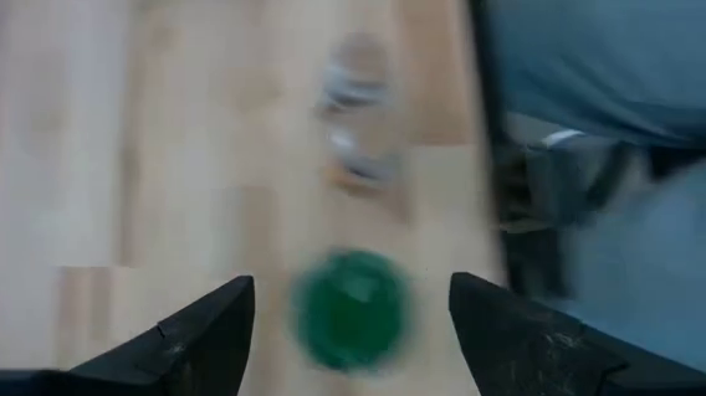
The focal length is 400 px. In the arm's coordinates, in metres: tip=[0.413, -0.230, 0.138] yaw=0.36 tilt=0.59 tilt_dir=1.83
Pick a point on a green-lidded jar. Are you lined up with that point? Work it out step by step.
Green-lidded jar: at (351, 291)
Where the gripper would land: (332, 295)
Gap right in the picture ≈ 0.007 m
Gap up in the picture ≈ 0.002 m
Picture right, in the arm's axes = (cos(yaw), sin(yaw)) = (cos(0.36), sin(0.36)) = (0.936, 0.352)
Picture up, in the arm's axes = (-sin(yaw), cos(yaw)) = (-0.352, 0.936)
Move = gap right · picture right + gap up · picture up = 0.007 · (0.936, 0.352) + 0.002 · (-0.352, 0.936) = (0.006, 0.004) m
Goal = tip + move = (0.413, -0.230) + (0.006, 0.004) = (0.419, -0.226) m
Length of the move = √(0.006² + 0.004²) = 0.007 m
Lined up (within 0.02 m)? 0.007 < 0.02, so yes
